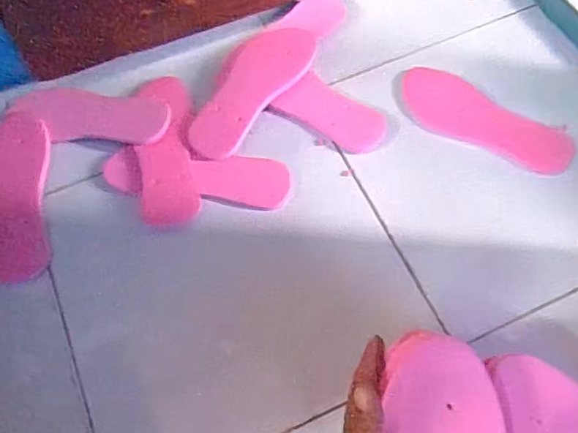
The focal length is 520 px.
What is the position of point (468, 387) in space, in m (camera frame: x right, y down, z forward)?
(0.138, 0.131, 0.398)

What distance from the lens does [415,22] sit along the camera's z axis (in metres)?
0.779

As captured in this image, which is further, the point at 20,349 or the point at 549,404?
the point at 20,349

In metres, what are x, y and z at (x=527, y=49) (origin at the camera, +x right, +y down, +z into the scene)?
(0.360, -0.253, 0.786)

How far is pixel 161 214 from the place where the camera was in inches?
25.60

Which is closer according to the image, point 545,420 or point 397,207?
point 545,420

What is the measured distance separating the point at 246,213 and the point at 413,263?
218 mm

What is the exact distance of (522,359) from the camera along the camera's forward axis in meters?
0.431

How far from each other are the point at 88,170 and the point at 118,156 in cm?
4.2

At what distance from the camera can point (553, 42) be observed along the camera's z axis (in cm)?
77.0

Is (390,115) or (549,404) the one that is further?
(390,115)

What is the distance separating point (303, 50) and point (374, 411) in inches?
21.26

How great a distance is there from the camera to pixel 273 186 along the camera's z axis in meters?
0.689

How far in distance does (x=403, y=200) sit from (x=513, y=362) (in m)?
0.277

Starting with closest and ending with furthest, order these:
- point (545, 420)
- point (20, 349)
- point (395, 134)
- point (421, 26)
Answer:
1. point (545, 420)
2. point (20, 349)
3. point (395, 134)
4. point (421, 26)

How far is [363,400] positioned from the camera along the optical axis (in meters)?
0.355

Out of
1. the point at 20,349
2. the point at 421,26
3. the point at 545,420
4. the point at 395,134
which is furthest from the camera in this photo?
the point at 421,26

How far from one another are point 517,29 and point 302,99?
0.355 meters

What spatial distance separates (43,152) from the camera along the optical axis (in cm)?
69.6

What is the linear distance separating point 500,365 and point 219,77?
0.515m

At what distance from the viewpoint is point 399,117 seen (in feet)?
2.357

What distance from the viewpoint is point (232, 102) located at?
0.718m

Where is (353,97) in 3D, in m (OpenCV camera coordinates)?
(0.091, -0.168, 0.735)
